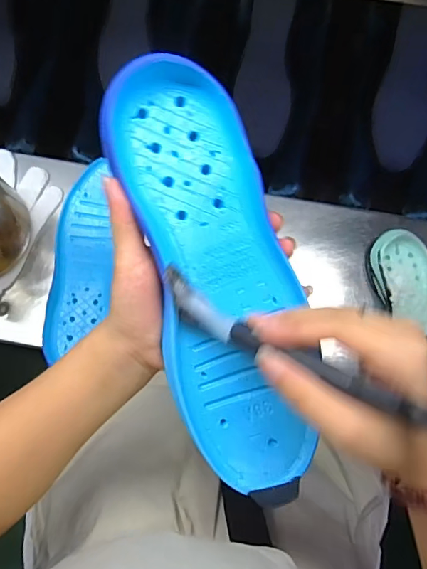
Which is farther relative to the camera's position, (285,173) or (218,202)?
(285,173)

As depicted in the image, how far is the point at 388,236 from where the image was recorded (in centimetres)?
53.8

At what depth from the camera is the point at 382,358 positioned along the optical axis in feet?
0.71

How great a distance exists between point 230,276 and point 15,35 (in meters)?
0.54

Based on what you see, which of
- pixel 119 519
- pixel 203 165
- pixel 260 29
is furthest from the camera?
pixel 260 29

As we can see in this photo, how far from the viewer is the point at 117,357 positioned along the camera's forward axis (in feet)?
0.97

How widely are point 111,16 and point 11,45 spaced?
0.14m

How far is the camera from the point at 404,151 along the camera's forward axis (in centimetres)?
62.6

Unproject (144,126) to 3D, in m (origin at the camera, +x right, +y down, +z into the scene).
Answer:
(-0.042, -0.096, 0.276)

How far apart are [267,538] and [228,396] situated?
0.530 feet

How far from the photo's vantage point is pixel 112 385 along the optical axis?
1.003 ft

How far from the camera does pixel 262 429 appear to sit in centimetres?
29.0

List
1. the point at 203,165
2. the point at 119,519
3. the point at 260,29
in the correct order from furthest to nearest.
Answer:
1. the point at 260,29
2. the point at 119,519
3. the point at 203,165

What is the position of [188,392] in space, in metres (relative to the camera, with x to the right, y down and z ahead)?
(-0.015, 0.067, 0.284)

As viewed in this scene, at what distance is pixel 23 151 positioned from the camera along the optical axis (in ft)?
2.06

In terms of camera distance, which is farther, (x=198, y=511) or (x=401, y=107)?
(x=401, y=107)

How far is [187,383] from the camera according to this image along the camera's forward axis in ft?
0.93

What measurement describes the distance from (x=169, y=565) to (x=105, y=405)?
10.6 cm

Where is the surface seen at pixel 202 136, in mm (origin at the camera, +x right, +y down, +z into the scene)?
(-7, -92, 282)

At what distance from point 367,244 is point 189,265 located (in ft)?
1.15

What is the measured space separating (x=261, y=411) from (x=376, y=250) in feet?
1.06

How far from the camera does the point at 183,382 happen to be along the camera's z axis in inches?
11.14
